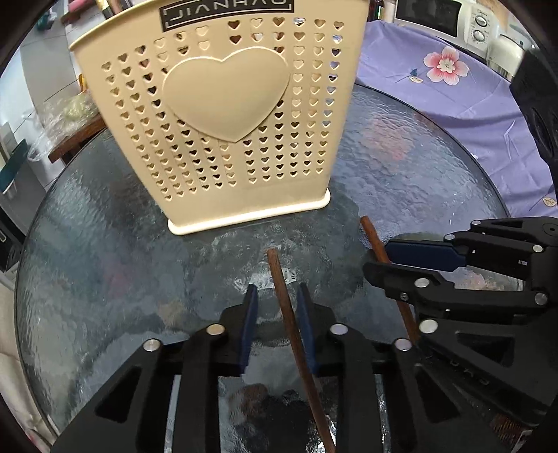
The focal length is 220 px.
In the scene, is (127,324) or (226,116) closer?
(226,116)

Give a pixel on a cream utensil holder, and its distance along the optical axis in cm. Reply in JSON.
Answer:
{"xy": [223, 139], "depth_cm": 10.0}

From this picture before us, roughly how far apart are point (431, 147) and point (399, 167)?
0.109 meters

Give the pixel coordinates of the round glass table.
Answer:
(400, 156)

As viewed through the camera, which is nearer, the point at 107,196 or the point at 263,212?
the point at 263,212

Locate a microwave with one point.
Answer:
(439, 13)

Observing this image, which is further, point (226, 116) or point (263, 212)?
point (263, 212)

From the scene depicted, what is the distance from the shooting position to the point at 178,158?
105 millimetres

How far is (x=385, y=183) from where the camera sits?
0.186 meters

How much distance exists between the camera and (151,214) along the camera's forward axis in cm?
17.1

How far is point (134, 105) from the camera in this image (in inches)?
2.69

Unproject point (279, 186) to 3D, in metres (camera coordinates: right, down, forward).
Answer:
(0.001, -0.032, 0.142)

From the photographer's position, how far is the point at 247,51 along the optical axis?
63 millimetres

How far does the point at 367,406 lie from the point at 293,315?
0.086m

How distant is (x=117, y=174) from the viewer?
21.5cm

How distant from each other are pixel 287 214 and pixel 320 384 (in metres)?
0.122

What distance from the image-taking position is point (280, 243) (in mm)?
152

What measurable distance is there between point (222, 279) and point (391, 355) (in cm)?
11.1

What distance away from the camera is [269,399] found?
0.094 metres

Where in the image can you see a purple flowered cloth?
(453,97)

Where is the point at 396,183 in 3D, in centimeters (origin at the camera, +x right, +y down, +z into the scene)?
(11.8, -5.1, 18.7)
